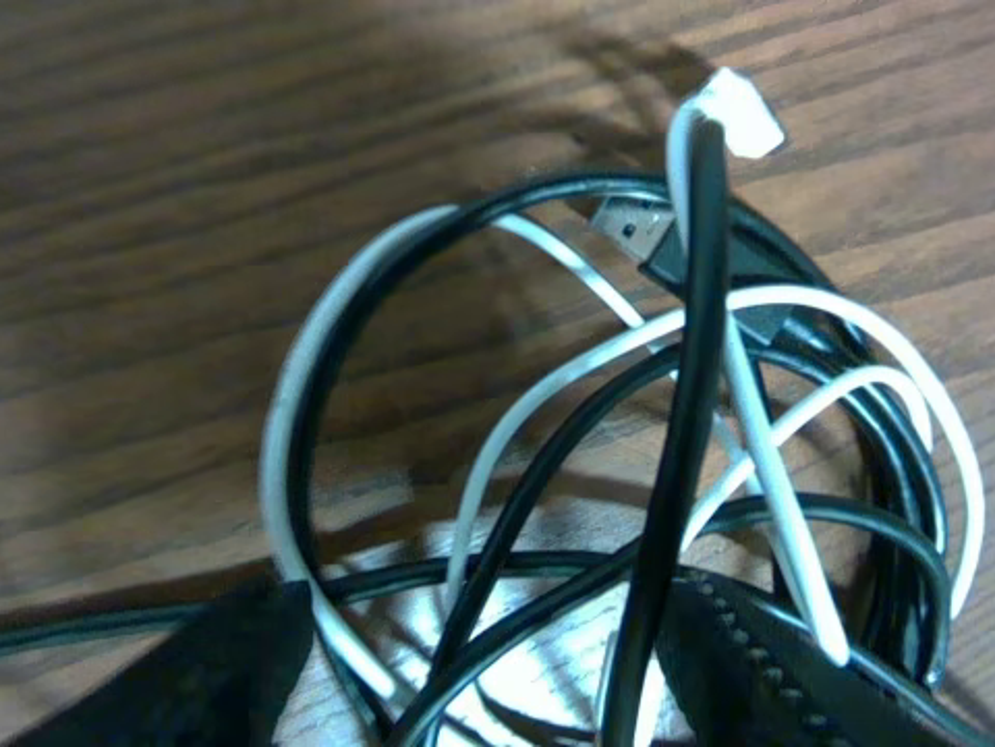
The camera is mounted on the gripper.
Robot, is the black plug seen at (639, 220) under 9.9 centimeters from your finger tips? Yes
